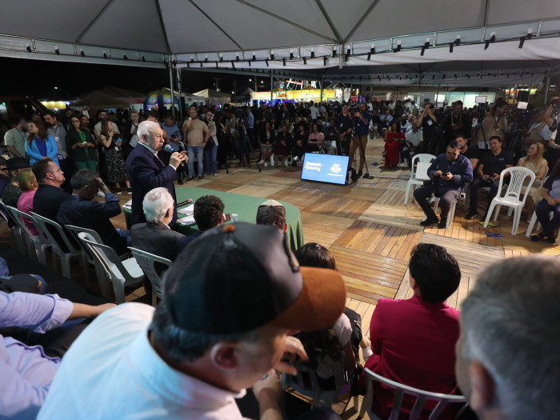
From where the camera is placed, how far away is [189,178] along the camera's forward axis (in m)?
8.18

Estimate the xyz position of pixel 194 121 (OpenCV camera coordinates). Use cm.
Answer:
(-211, -221, 764)

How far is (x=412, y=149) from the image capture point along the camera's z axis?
340 inches

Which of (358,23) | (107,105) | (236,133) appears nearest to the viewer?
(358,23)

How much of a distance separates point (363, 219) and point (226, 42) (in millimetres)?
5349

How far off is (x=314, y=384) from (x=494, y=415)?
1.30 m

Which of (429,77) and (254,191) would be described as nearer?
(254,191)

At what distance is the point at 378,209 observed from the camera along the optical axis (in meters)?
5.76

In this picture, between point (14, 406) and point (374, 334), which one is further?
point (374, 334)

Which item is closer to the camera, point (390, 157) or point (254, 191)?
point (254, 191)

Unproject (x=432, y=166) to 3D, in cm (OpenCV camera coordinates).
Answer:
(269, -76, 525)

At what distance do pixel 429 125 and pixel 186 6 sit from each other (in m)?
6.13

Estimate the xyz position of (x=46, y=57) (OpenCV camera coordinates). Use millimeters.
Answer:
(-4649, -3055, 6227)

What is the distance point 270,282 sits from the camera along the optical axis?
2.02 feet

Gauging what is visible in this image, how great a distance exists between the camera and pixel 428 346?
4.58 feet

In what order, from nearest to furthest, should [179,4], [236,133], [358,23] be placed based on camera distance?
[358,23], [179,4], [236,133]

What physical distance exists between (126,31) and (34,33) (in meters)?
1.70

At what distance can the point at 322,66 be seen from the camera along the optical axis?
21.4 feet

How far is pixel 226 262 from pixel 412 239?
175 inches

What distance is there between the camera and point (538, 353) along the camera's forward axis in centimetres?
44

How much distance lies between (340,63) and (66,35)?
553 cm

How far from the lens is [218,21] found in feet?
21.4

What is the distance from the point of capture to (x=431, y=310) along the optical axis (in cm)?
144
